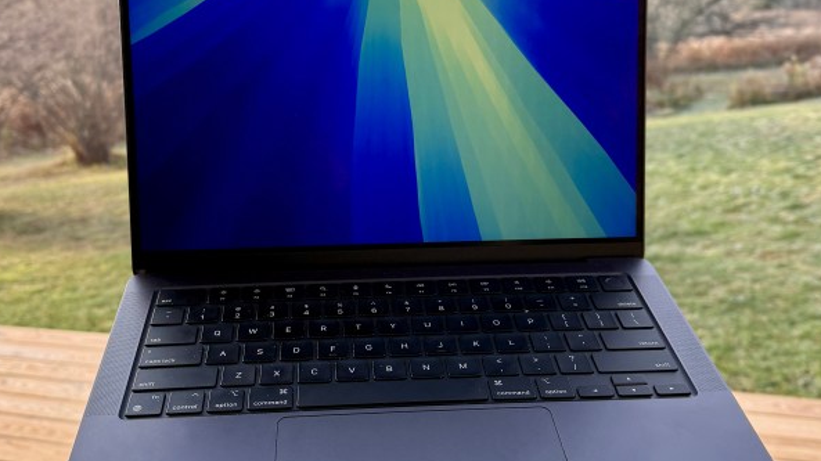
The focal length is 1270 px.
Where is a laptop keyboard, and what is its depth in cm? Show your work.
Position in the image: (402, 345)
Endpoints: (140, 353), (663, 337)
Apparent size = √((663 − 140)² + (353 − 337)²) = 523 px
Actual size ≈ 27.3 cm
Distance from the camera = focal length × actual size / apparent size = 1270 × 27.3 / 523 = 66.3 cm
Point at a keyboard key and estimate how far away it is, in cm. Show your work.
Position in the image: (392, 393)
Endpoints: (298, 398), (486, 389)
Apparent size = √((486 − 298)² + (398 − 389)²) = 188 px
Actual size ≈ 9.4 cm
Distance from the camera = focal length × actual size / apparent size = 1270 × 9.4 / 188 = 63.5 cm
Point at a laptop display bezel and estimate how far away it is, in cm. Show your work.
Position in the image: (380, 251)
Endpoints: (130, 147), (641, 101)
Apparent size = √((641 − 130)² + (147 − 101)²) = 513 px
Actual size ≈ 29.4 cm
Distance from the camera = focal length × actual size / apparent size = 1270 × 29.4 / 513 = 72.8 cm
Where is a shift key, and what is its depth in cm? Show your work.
Position in the image: (175, 378)
Endpoints: (132, 382), (216, 377)
Apparent size = √((216 − 132)² + (382 − 377)²) = 84 px
Actual size ≈ 4.3 cm
Distance from the camera = focal length × actual size / apparent size = 1270 × 4.3 / 84 = 65.0 cm
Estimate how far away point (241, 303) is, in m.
0.697
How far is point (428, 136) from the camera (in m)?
0.729
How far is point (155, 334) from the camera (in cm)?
67.3
